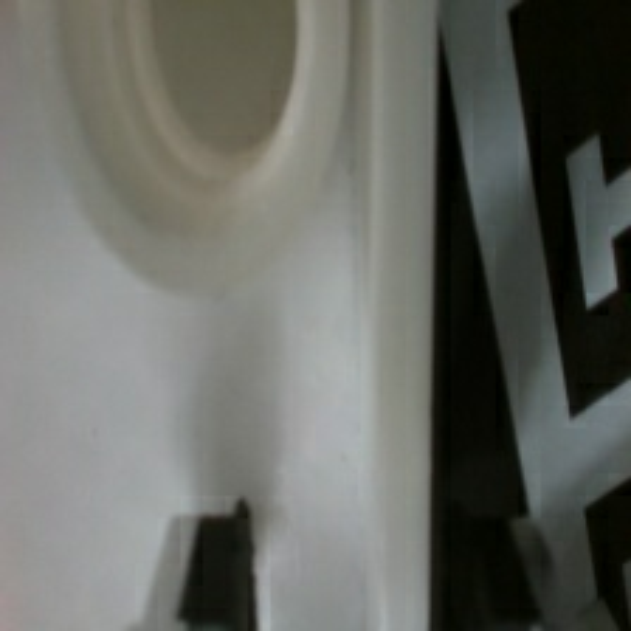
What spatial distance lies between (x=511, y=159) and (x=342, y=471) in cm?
4.5

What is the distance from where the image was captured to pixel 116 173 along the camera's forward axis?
0.051 m

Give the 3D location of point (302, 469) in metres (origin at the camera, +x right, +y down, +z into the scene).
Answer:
(-0.003, 0.018, 0.087)

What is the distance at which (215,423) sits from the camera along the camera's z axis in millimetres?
85

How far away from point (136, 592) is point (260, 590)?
25 mm

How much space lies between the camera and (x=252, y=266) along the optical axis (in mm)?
52

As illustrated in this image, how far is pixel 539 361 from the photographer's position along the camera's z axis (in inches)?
3.46

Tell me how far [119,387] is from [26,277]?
0.061ft

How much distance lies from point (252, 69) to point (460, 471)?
0.198ft

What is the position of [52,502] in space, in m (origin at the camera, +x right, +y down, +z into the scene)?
(-0.052, 0.021, 0.087)

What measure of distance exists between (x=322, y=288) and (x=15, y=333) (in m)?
0.055

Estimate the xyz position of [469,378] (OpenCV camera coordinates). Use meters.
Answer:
(0.029, 0.008, 0.088)

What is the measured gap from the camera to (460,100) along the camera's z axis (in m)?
0.077

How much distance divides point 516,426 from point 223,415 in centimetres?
5.9

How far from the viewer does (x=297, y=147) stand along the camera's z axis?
0.170ft

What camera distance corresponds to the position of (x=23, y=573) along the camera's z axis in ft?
0.295

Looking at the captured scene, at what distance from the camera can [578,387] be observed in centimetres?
8.9

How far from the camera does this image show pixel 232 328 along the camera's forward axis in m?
0.081
